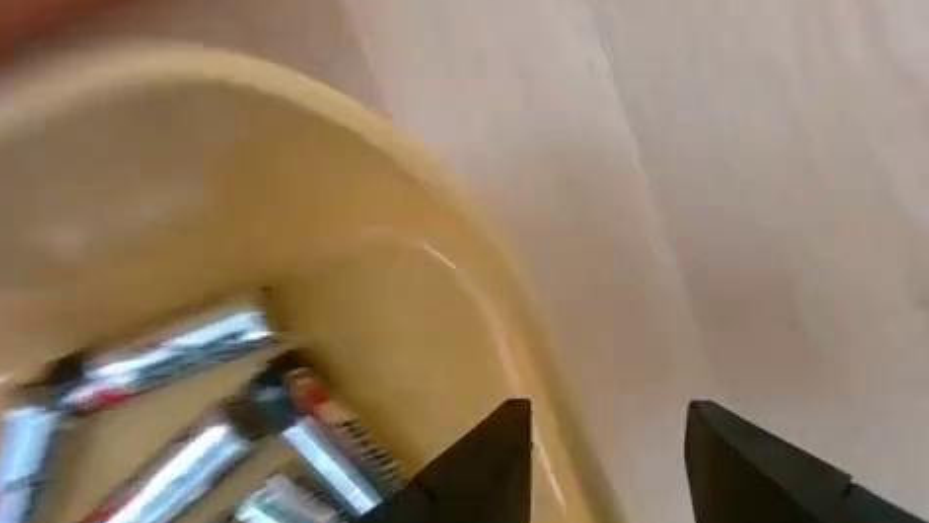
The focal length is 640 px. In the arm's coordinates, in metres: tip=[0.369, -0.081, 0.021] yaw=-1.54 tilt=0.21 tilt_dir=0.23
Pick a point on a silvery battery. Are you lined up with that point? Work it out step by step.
Silvery battery: pixel (285, 514)
Spot straight below the gripper: (611, 373)
Offset right in the image ≈ -0.068 m
Offset up in the image ≈ -0.027 m
Image right, in the arm's axes = (cos(yaw), sin(yaw)) = (cos(-1.54), sin(-1.54)) = (0.031, -1.000)
Image up, in the arm's axes = (-sin(yaw), cos(yaw)) = (1.000, 0.031)
Move = offset right × image right + offset up × image up = -0.068 × (0.031, -1.000) + (-0.027) × (1.000, 0.031) = (-0.029, 0.067) m
Target = tip + move = (0.369, -0.081) + (-0.029, 0.067) = (0.340, -0.014) m
Distance to move = √((-0.029)² + 0.067²) = 0.073 m
Lined up (within 0.02 m)? 0.073 ≥ 0.02, so no
